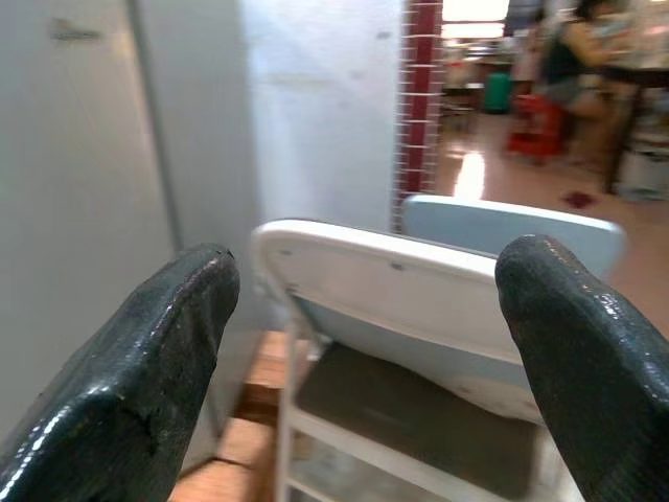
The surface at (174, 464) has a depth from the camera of 0.070 m.
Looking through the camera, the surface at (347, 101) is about 0.872 m away.
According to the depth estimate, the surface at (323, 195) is 0.968 m from the camera.
